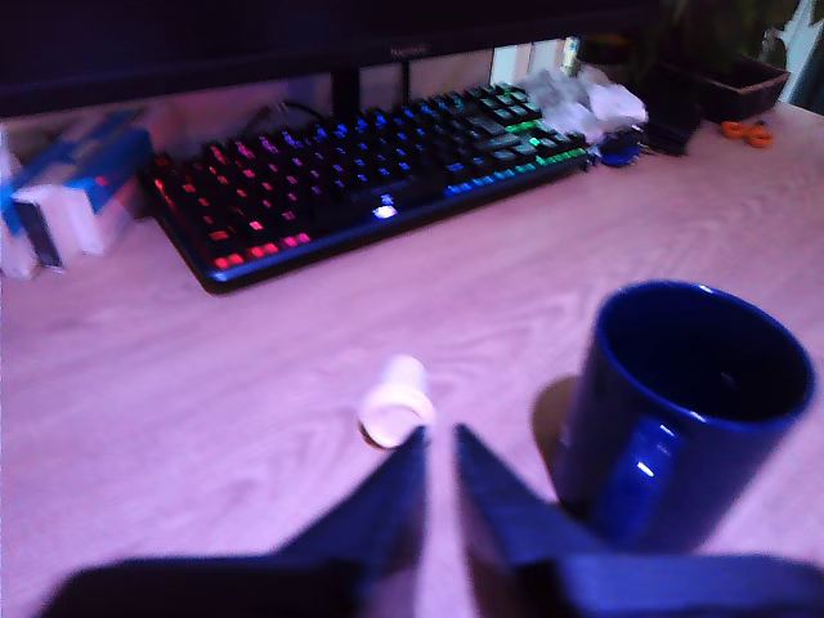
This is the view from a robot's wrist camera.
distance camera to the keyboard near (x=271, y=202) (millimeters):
398
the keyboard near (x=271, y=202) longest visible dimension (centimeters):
35.1
